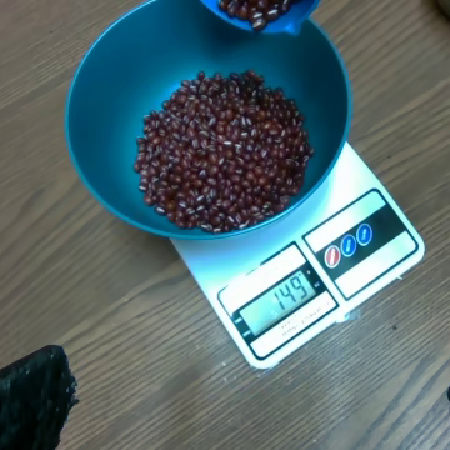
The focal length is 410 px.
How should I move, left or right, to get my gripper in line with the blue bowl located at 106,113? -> Left
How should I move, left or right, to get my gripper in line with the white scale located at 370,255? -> Right
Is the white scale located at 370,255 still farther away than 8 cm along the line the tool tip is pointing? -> Yep
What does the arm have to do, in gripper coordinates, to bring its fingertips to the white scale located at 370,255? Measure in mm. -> Right by 72 mm, then down by 76 mm, then forward by 185 mm
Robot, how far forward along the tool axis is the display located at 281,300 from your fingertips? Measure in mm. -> 164 mm
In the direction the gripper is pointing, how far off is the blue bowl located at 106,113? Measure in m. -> 0.207 m
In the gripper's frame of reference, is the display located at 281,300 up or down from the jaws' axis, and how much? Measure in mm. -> Down by 101 mm
